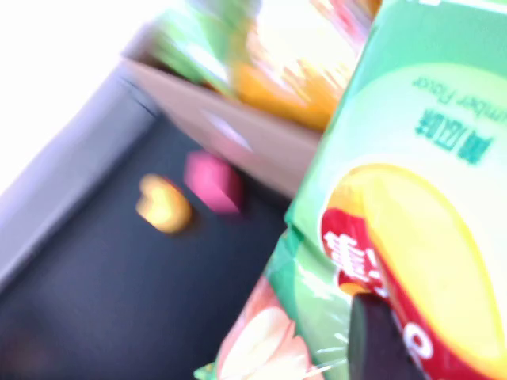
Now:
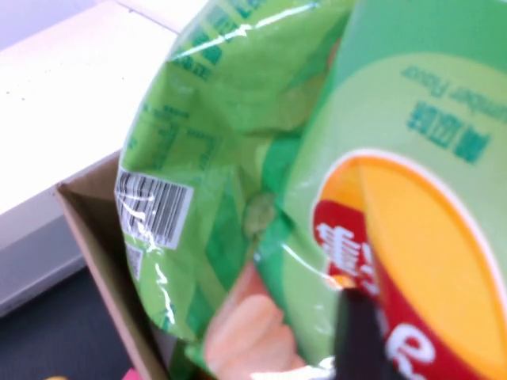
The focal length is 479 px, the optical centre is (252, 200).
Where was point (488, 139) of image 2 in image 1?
moved
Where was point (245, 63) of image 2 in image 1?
out of view
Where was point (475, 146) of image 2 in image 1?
moved
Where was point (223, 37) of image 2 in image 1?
out of view
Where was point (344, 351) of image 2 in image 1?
on the gripper
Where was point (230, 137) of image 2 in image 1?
out of view
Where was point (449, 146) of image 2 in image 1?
moved
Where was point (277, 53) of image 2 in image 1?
out of view
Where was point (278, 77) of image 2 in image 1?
out of view
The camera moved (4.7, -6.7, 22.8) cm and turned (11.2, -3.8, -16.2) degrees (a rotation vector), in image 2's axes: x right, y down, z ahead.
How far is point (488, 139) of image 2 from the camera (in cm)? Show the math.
In image 1: it moved, so can't triangulate
Depth: about 9.1 cm
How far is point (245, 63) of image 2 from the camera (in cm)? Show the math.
In image 1: out of view, so can't triangulate
Depth: about 19.0 cm
